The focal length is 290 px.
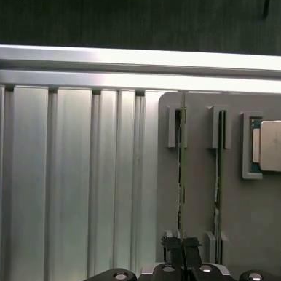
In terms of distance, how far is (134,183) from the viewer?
10.36 inches

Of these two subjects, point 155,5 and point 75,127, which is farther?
point 155,5

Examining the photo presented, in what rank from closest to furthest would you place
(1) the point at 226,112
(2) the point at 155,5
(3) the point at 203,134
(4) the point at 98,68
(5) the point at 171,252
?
(5) the point at 171,252
(1) the point at 226,112
(3) the point at 203,134
(4) the point at 98,68
(2) the point at 155,5

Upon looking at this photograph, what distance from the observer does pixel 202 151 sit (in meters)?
0.251

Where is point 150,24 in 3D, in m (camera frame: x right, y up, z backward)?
(0.040, 0.441, -1.116)

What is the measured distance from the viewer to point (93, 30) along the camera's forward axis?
3.696ft

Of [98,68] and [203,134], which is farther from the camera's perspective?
[98,68]

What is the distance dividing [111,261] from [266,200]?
15.2 centimetres

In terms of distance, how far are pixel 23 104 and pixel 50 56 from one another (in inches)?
1.95

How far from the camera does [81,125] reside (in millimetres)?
269

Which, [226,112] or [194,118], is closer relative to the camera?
[226,112]

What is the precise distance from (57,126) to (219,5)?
1049mm

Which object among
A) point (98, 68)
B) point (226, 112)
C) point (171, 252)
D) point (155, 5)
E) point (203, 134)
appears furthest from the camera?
point (155, 5)

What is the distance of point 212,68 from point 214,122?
0.195 feet

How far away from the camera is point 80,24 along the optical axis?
1.131m

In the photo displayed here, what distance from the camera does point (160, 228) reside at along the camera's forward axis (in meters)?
0.253

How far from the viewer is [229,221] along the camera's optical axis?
24.6 cm

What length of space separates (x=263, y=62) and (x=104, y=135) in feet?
0.526

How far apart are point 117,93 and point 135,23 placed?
0.940 m

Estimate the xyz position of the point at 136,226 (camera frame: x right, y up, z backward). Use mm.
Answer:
(-4, -79, -261)

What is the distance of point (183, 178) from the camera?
0.246 metres

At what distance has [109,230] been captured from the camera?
26.2 centimetres

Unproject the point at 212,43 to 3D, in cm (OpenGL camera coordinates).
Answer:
(27.6, 37.0, -109.8)
